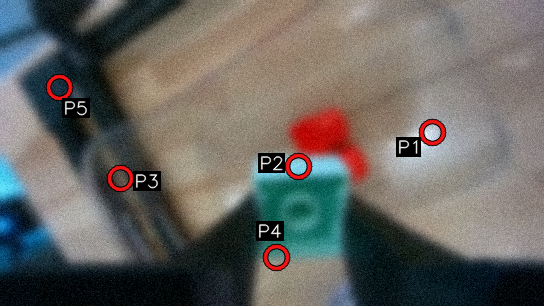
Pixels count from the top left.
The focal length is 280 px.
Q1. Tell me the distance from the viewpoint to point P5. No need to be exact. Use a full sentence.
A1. The camera's distance to point P5 comes out to 10 in.

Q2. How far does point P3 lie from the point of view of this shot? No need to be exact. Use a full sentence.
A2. Relative to the camera, point P3 sits at a depth of 11 in.

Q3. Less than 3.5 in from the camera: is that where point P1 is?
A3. No.

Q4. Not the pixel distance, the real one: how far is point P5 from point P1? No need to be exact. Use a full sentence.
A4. The vector from point P5 to point P1 has a length of 13 in.

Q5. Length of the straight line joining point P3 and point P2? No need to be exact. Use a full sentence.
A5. The Euclidean distance from point P3 to point P2 measures 9 in.

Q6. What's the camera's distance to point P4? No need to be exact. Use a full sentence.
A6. Relative to the camera, point P4 sits at a depth of 4 in.

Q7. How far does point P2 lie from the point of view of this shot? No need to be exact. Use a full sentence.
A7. Looking through the camera, point P2 is about 4 in away.

